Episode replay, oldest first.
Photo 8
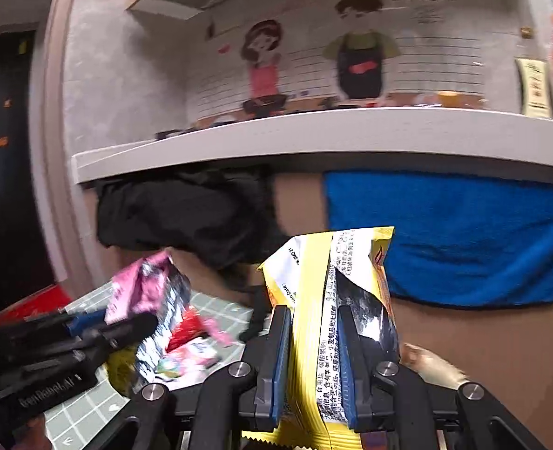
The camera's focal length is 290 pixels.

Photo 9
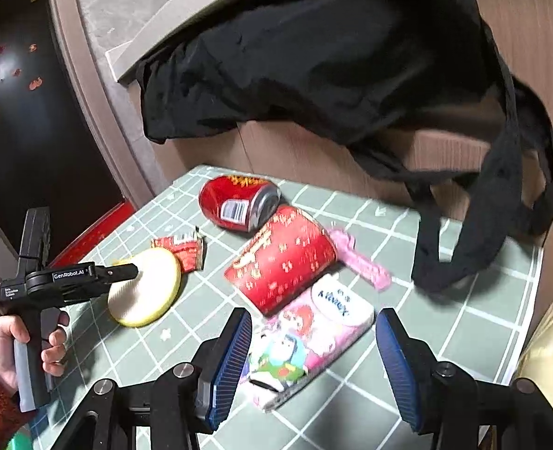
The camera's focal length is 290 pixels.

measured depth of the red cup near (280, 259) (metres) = 0.226
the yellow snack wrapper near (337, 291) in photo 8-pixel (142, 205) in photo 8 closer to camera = yellow snack wrapper near (337, 291) in photo 8
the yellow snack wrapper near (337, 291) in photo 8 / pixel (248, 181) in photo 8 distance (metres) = 0.314
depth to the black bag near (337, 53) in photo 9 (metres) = 0.208
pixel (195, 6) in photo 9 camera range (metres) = 0.293
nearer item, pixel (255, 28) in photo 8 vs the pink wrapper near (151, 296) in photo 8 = pink wrapper near (151, 296) in photo 8
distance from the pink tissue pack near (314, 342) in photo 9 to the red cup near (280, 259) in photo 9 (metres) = 0.071
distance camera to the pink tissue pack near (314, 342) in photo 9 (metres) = 0.187
